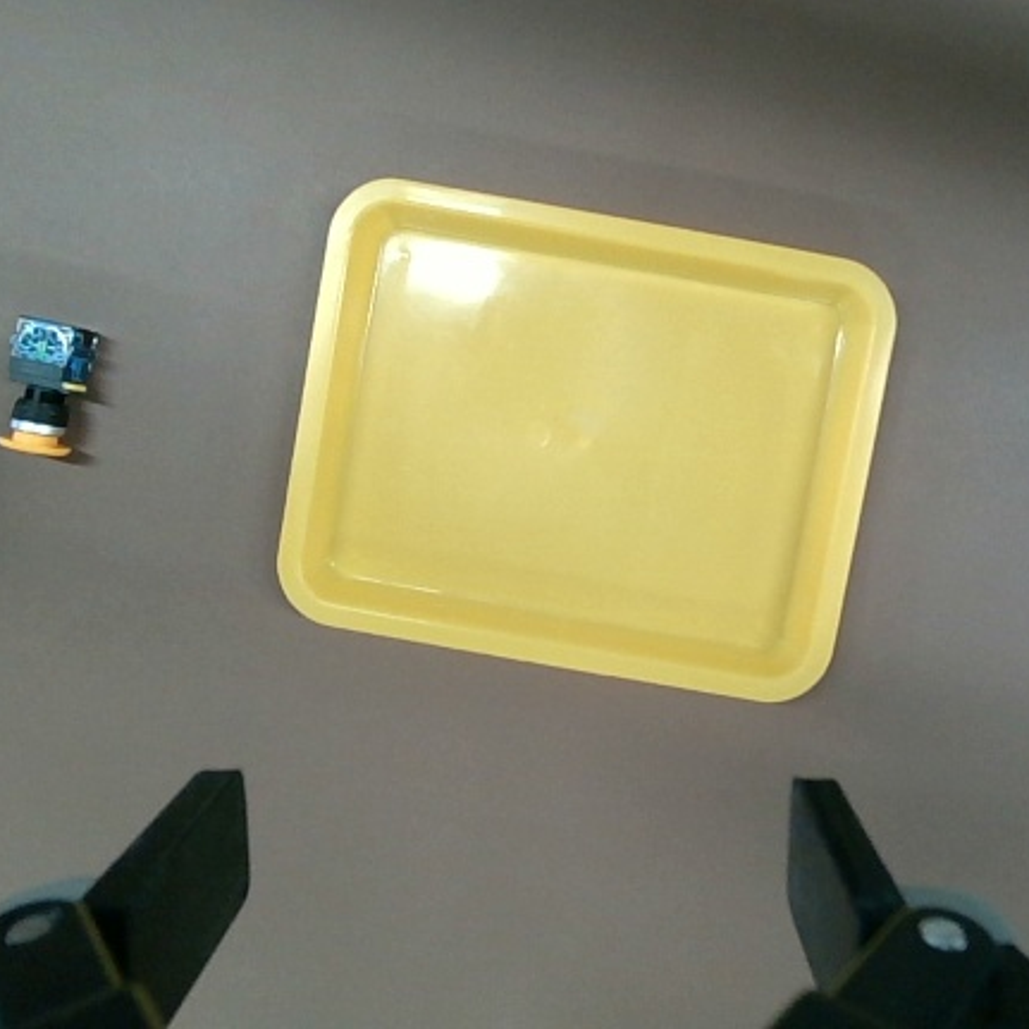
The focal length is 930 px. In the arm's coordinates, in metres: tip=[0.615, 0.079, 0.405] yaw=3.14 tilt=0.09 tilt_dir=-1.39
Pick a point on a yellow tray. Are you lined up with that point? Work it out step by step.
Yellow tray: pixel (586, 438)
Where the gripper would land: (576, 537)
Error right in the picture: about 0.007 m
Error up in the picture: about 0.061 m
Picture right, in the arm's axes = (cos(yaw), sin(yaw)) = (cos(3.14), sin(3.14)) = (-1.000, 0.002)
Picture up, in the arm's axes = (-sin(yaw), cos(yaw)) = (-0.002, -1.000)
Move = error right * picture right + error up * picture up = 0.007 * (-1.000, 0.002) + 0.061 * (-0.002, -1.000) = (-0.007, -0.061) m
New position = tip + move = (0.615, 0.079) + (-0.007, -0.061) = (0.608, 0.018) m
Distance to move = sqrt((-0.007)^2 + (-0.061)^2) = 0.061 m
Lined up (within 0.02 m)? 0.061 >= 0.02, so no
